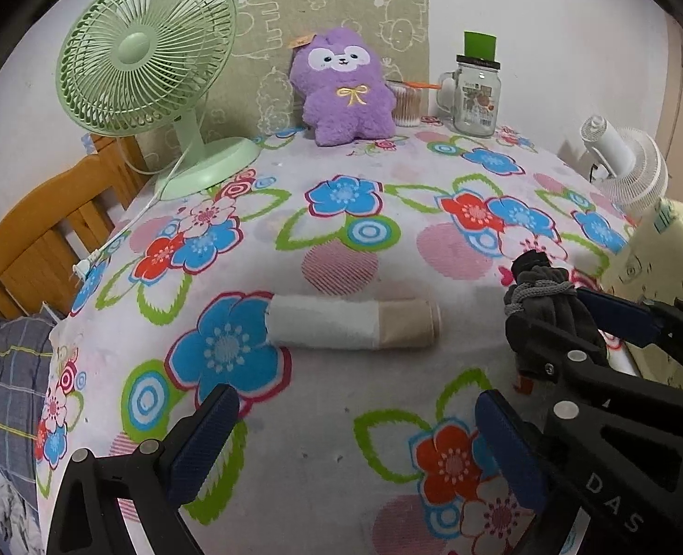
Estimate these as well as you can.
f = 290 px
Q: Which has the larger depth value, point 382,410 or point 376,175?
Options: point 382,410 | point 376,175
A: point 376,175
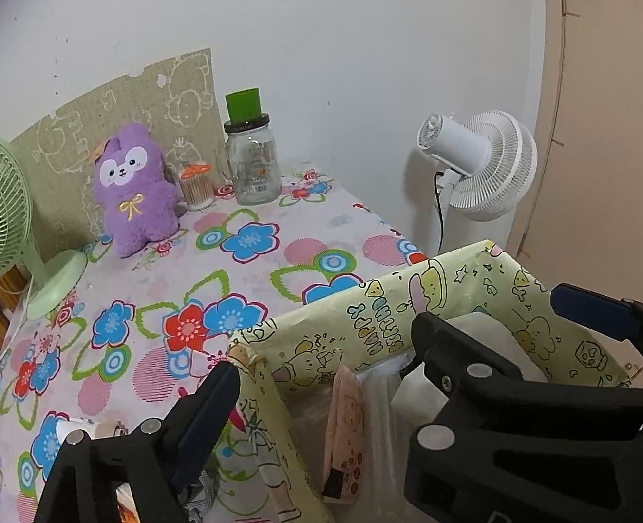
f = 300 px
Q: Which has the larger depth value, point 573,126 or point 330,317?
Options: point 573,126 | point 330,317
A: point 573,126
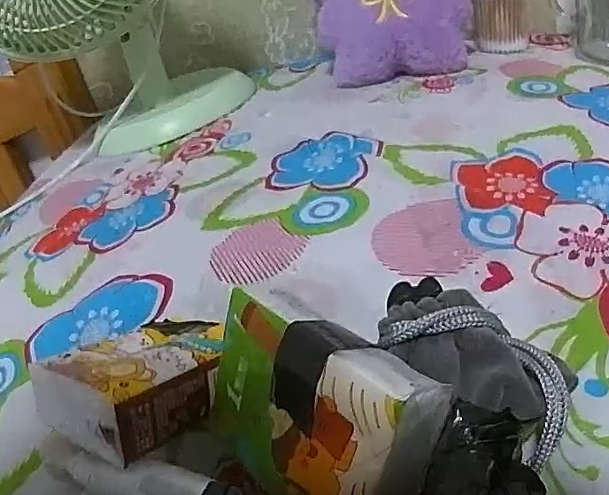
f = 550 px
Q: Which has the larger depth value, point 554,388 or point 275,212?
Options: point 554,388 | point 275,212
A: point 275,212
